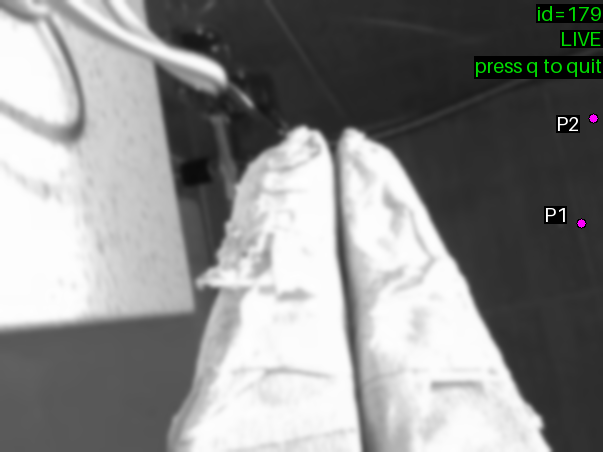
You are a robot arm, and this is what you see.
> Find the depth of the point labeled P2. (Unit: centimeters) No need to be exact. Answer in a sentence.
In camera coordinates, the point labeled P2 has a depth of 109 cm.
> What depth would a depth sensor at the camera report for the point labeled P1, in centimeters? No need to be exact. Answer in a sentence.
From the viewpoint of this photo, the point labeled P1 is 109 cm away.
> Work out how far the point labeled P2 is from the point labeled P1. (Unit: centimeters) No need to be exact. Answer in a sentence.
The point labeled P2 and the point labeled P1 sit about 15 cm from each other.
